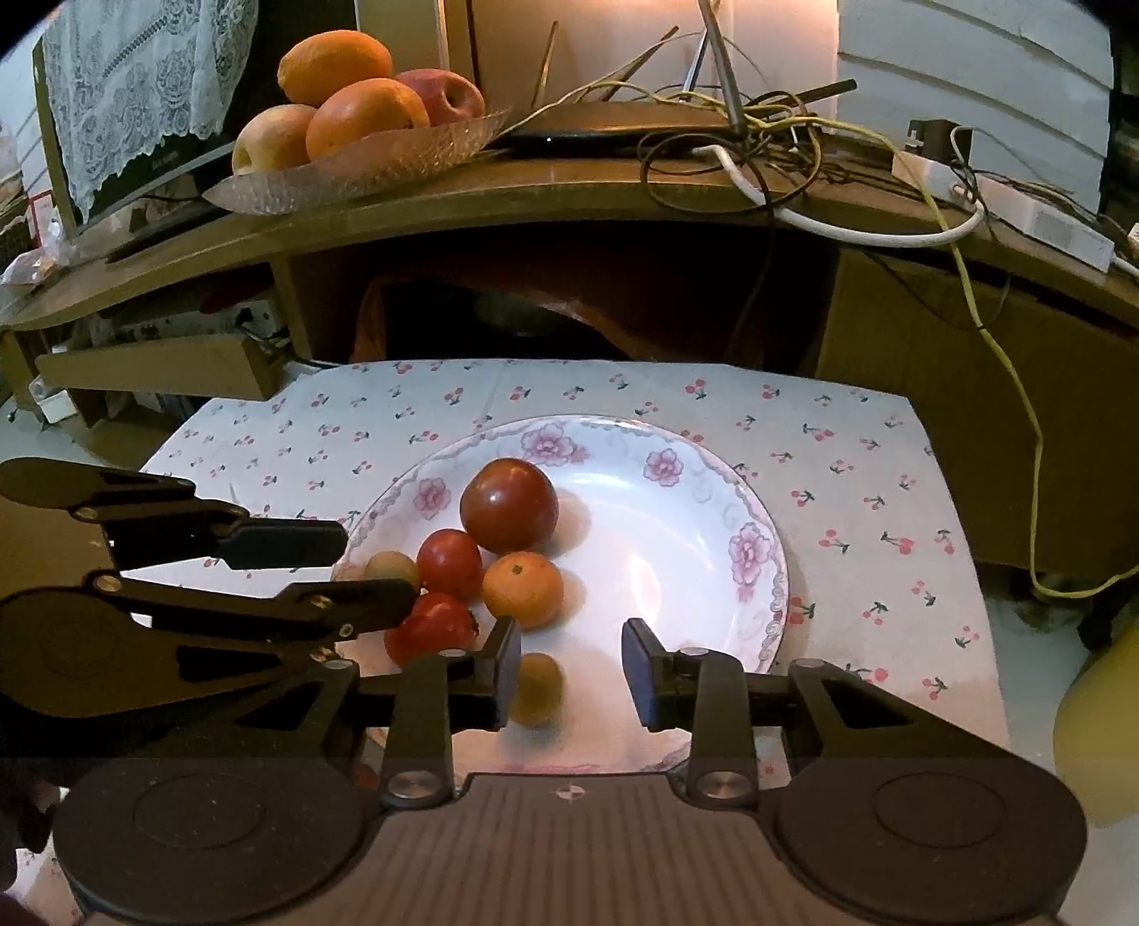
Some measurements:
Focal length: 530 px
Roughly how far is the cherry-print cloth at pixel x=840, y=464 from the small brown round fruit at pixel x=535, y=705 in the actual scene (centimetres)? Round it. approx. 20 centimetres
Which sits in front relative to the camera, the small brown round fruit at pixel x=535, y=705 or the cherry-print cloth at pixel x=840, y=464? the small brown round fruit
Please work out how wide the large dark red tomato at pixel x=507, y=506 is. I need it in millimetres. approx. 40 millimetres
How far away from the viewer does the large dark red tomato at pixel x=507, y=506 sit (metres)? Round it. approx. 0.21 metres
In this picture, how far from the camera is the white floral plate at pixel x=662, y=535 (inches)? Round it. approx. 9 inches
